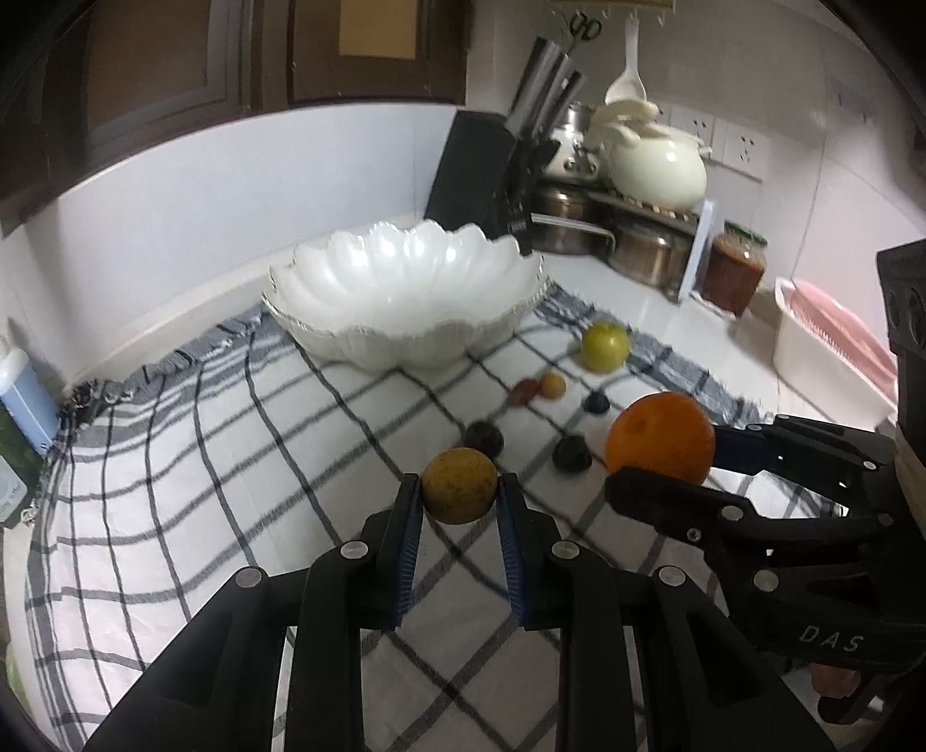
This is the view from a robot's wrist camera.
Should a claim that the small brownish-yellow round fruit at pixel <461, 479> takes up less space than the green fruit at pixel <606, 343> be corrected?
no
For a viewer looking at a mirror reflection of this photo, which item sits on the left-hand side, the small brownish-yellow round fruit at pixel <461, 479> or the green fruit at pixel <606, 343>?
the green fruit
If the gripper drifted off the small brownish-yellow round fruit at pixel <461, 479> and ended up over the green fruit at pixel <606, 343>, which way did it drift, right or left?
right
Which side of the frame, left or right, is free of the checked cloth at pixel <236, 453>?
right
